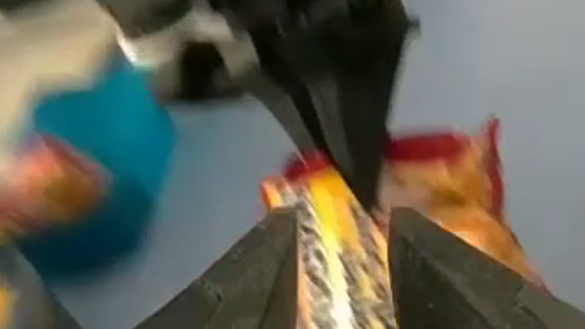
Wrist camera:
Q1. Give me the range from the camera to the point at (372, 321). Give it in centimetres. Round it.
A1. 19 cm

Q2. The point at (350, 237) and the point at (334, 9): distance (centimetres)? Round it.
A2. 8 cm

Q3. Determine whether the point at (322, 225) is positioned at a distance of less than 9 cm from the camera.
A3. Nope

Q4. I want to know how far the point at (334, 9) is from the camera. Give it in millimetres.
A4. 207 mm

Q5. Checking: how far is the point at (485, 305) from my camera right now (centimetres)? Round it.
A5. 7 cm

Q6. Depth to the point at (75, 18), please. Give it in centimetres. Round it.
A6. 357 cm

